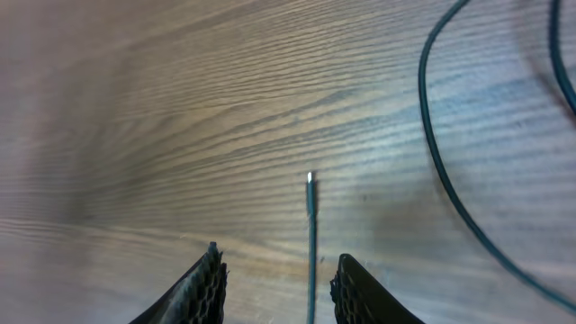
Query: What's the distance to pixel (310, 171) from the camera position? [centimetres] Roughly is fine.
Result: 23 centimetres
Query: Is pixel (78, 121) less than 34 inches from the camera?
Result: Yes
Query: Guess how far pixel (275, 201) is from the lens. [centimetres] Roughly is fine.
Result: 25 centimetres
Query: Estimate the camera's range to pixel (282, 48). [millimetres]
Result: 250 millimetres
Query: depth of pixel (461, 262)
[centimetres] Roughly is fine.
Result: 19 centimetres
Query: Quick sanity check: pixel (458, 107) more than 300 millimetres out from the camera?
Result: No
